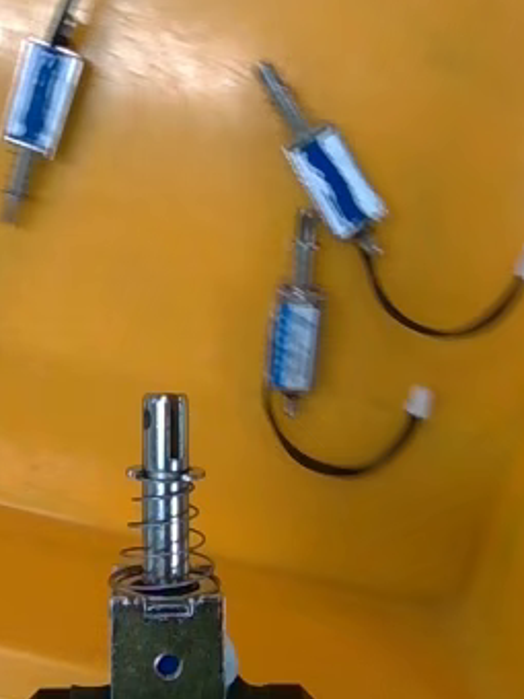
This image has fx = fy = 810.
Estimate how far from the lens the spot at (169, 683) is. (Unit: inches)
3.9 inches
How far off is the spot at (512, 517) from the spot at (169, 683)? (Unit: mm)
180 millimeters
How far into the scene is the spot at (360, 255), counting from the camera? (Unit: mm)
245 millimeters
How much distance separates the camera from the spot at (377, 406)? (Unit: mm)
258 millimeters
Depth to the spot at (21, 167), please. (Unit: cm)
22.9 centimeters
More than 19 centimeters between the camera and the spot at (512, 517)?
yep
